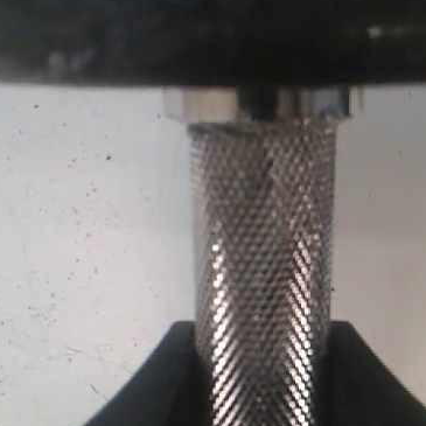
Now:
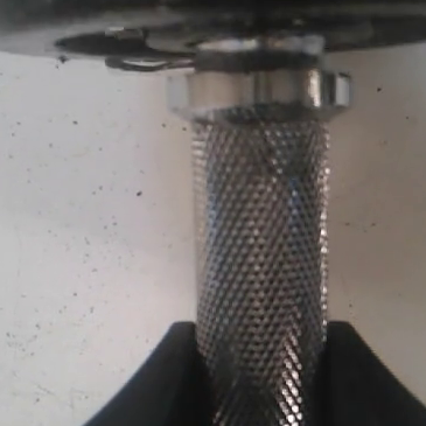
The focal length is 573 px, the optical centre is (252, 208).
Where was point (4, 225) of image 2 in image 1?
[0, 213]
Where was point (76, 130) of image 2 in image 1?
[39, 112]
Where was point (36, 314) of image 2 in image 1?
[49, 285]
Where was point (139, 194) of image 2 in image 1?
[110, 157]
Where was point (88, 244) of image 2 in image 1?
[77, 213]
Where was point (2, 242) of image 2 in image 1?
[3, 228]
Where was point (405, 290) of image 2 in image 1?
[375, 189]
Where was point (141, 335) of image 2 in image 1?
[145, 284]
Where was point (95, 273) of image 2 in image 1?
[90, 238]
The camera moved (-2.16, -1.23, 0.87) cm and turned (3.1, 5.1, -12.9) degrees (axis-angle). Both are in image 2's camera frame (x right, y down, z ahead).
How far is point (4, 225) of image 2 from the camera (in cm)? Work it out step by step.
In image 1: (0, 213)
Lens distortion: small
Corrected for the turn = (0, 213) rotated by (-3.1, -5.1, 12.9) degrees = (-61, 180)
Disparity in x = -61 - 4 = -65 px
Pixels from centre = -61 - 252 = -313 px
Depth = (focal length * move right - pixels from centre * move ahead) / disparity = (573 * (-2.16) - (-313) * 0.87) / (-65) = (-1237.68 - (-272.31)) / (-65) = -965.37 / (-65) = 14.9 cm
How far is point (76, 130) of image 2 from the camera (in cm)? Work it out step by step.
In image 1: (39, 112)
Lens distortion: small
Corrected for the turn = (39, 112) rotated by (-3.1, -5.1, 12.9) degrees = (6, 89)
Disparity in x = 6 - 76 = -70 px
Pixels from centre = 6 - 252 = -246 px
Depth = (focal length * move right - pixels from centre * move ahead) / disparity = (573 * (-2.16) - (-246) * 0.87) / (-70) = (-1237.68 - (-214.02)) / (-70) = -1023.66 / (-70) = 14.6 cm
